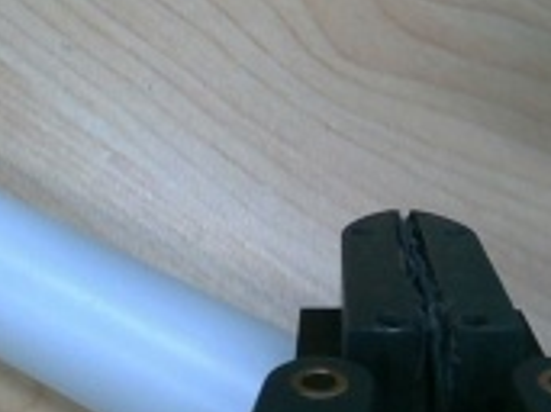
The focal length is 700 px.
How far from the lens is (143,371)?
0.307 ft

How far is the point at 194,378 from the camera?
0.302 feet

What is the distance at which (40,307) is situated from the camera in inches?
4.75

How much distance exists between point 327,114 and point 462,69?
3.1 centimetres

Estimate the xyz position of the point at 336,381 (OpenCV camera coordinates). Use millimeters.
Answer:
(6, 18, 71)

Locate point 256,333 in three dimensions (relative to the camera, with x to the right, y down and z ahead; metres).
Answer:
(-0.002, 0.018, 0.097)

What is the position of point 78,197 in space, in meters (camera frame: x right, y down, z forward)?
(-0.039, -0.002, 0.146)

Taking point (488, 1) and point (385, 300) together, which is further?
point (488, 1)

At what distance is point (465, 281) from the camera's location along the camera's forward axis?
8.2cm

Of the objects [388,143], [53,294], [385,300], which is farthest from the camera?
[388,143]

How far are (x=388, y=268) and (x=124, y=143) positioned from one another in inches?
3.18

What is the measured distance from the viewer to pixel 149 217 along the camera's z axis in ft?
0.47

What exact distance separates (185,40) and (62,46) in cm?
2.8

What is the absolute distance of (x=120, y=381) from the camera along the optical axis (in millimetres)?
94

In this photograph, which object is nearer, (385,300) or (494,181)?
(385,300)

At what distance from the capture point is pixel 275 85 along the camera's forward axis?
15.3cm

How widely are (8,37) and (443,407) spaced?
0.14 meters

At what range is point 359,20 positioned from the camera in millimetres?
159

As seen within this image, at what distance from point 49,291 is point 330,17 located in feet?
0.28

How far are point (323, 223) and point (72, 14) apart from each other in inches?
3.14

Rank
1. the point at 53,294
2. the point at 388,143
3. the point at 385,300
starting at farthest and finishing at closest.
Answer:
the point at 388,143 > the point at 53,294 > the point at 385,300

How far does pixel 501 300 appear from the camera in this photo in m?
0.08

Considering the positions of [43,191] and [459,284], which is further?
[43,191]
